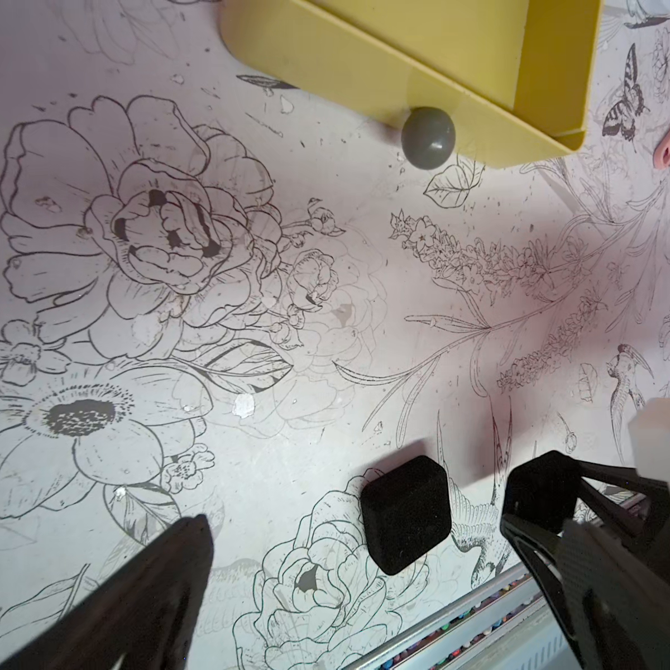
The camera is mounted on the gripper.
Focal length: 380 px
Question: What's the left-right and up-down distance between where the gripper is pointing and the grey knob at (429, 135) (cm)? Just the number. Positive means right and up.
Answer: 2.1, 8.4

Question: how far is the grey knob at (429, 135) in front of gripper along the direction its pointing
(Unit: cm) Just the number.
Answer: 14.4

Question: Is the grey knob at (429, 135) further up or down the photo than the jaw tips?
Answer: up

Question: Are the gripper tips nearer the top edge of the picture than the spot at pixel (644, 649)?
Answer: yes

